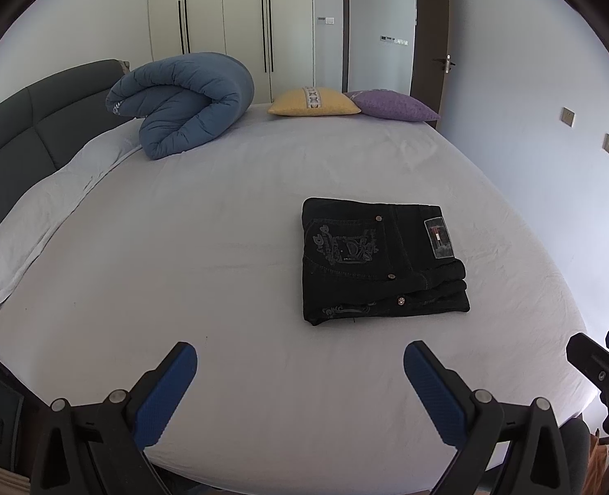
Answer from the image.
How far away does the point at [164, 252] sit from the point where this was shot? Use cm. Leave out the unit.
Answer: 40.0
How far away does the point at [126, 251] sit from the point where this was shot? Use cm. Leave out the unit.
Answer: 40.7
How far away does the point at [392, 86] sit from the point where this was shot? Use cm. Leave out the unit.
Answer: 235.7
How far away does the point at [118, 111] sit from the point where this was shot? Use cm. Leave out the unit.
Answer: 76.5
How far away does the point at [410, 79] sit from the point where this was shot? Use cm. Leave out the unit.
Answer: 228.5
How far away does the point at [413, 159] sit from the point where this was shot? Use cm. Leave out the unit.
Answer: 66.8
